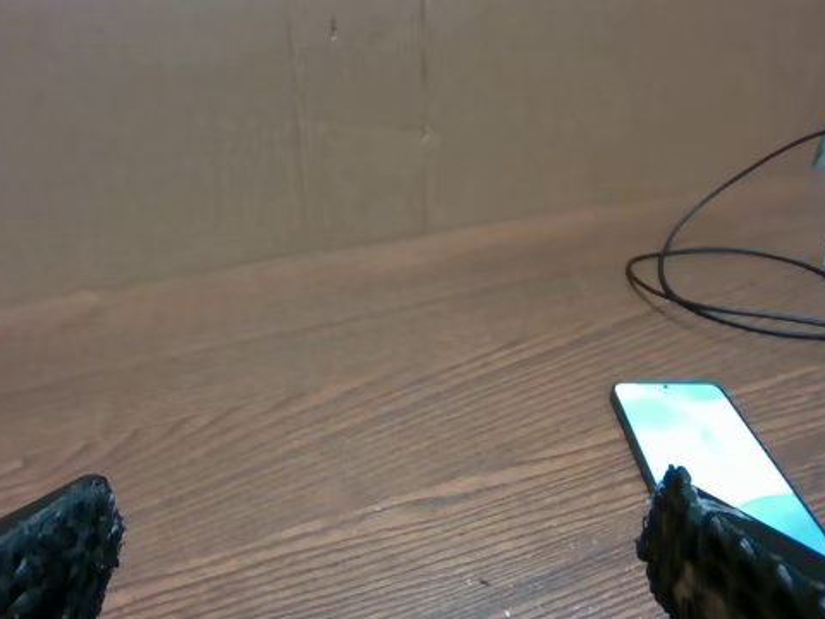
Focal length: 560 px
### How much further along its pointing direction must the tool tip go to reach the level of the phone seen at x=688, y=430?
21.0 cm ahead.

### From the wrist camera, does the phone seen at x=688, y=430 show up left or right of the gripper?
The answer is right.

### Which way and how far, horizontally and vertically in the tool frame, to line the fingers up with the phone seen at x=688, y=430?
The gripper should go 18.5 cm to the right and 14.8 cm down.

